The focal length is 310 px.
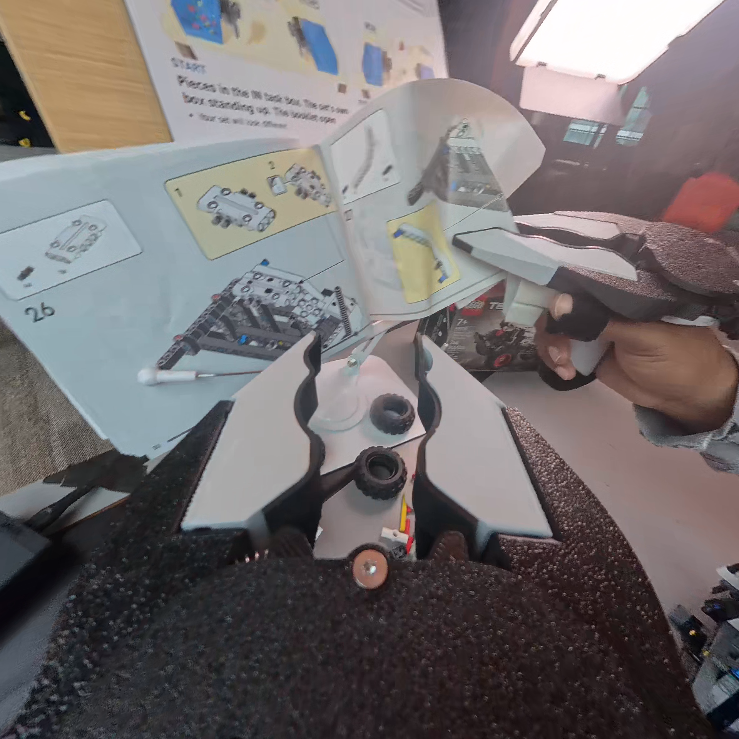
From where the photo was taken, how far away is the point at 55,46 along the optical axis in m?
0.124

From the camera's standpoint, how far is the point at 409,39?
0.262m

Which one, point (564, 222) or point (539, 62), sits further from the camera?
point (539, 62)

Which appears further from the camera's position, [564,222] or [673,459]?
[673,459]

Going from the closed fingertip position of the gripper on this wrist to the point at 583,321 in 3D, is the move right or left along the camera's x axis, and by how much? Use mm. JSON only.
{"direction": "right", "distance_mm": 130}

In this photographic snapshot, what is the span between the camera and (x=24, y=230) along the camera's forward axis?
0.416 ft

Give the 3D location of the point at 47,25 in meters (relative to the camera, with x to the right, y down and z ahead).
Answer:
(-0.126, -0.134, 0.121)

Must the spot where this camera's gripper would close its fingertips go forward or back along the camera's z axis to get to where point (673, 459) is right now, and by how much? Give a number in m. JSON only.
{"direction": "forward", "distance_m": 0.260}

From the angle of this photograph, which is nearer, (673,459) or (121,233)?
(121,233)

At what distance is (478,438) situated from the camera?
0.269 ft

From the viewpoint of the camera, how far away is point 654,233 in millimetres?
192

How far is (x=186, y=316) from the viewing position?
6.50 inches

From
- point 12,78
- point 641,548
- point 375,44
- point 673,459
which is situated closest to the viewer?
point 375,44

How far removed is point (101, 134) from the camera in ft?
0.448

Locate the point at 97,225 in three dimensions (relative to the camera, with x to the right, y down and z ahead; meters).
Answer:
(-0.121, -0.064, 0.138)

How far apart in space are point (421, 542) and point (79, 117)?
350 millimetres

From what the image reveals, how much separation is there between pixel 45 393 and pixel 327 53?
62.02 inches

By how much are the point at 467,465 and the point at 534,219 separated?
199 mm

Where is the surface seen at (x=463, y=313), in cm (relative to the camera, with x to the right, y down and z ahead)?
(12.7, -7.5, 41.9)

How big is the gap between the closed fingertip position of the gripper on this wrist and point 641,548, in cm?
37.2

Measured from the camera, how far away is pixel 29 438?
40.75 inches

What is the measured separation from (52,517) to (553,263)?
409 millimetres

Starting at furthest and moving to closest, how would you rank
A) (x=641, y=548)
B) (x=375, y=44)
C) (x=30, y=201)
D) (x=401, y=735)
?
(x=641, y=548), (x=375, y=44), (x=30, y=201), (x=401, y=735)

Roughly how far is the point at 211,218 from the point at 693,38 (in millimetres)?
678

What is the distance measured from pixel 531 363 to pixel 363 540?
386mm

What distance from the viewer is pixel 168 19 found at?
14.5 cm

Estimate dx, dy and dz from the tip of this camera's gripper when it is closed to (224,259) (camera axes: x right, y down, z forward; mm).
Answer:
(-80, -46, 19)
